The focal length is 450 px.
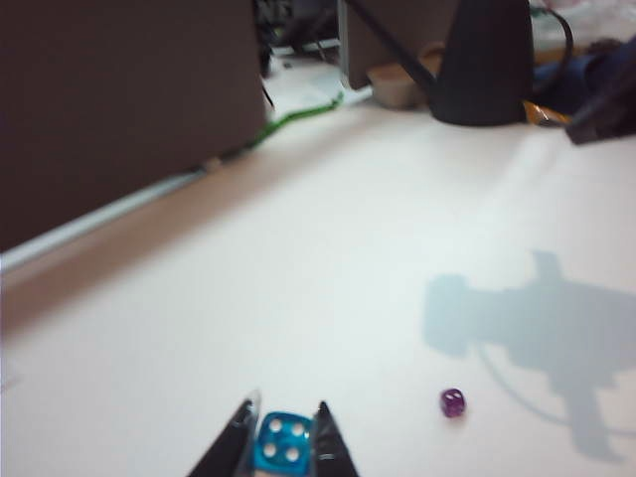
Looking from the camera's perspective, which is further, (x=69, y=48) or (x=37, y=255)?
(x=37, y=255)

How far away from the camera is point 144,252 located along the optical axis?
44.5 centimetres

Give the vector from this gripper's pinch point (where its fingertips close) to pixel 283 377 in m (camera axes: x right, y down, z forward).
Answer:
(-0.019, 0.054, 0.209)

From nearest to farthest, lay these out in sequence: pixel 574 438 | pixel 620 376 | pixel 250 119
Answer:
pixel 574 438
pixel 620 376
pixel 250 119

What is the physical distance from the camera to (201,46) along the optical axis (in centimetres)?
51.0

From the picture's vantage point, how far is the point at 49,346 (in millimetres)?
344

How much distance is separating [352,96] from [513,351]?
2.076 ft

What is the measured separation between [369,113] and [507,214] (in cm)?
36.3

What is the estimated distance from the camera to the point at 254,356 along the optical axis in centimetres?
32.1

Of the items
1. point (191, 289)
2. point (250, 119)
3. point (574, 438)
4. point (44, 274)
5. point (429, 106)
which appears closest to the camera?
point (574, 438)

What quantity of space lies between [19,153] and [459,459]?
422mm

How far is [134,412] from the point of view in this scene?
288 mm

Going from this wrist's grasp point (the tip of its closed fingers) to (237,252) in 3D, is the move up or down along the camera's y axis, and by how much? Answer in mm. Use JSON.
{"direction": "up", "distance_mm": 25}

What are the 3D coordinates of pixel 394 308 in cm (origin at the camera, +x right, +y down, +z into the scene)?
(5.3, 5.4, 35.2)

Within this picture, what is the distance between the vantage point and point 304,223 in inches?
18.53

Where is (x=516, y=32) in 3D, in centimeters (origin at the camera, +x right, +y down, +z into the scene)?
(25.4, -27.8, 60.8)

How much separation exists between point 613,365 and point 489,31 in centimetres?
48.0

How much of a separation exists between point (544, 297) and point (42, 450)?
357mm

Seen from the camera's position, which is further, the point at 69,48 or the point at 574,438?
the point at 69,48

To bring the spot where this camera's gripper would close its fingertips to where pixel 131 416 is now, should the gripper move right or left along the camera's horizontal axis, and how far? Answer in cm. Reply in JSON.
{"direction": "left", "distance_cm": 11.4}

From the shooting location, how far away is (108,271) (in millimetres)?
422

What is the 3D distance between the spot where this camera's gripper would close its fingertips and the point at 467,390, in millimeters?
221

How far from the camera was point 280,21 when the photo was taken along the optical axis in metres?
1.104

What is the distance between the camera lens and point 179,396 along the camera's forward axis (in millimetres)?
297

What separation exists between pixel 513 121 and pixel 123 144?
0.525m

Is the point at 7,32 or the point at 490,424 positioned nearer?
the point at 490,424

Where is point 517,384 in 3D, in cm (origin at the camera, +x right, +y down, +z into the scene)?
(12.0, 9.1, 28.6)
